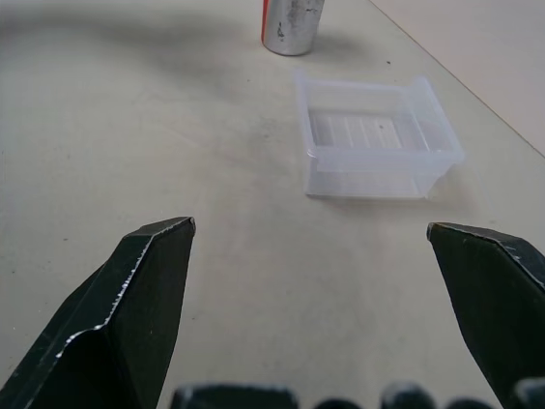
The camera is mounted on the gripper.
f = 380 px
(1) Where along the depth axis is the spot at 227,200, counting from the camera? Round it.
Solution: Looking through the camera, the spot at 227,200 is about 27 cm away.
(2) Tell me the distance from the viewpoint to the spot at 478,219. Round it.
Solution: The z-distance from the camera to the spot at 478,219 is 28 cm.
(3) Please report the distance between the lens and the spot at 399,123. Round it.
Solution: Relative to the camera, the spot at 399,123 sits at a depth of 33 cm.
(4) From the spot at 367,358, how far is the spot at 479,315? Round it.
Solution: A string stretched from the spot at 367,358 to the spot at 479,315 would measure 14 cm.
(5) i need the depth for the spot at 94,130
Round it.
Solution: Along the camera's viewing axis, the spot at 94,130 is 29 cm out.
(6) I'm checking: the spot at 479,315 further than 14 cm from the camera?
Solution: No
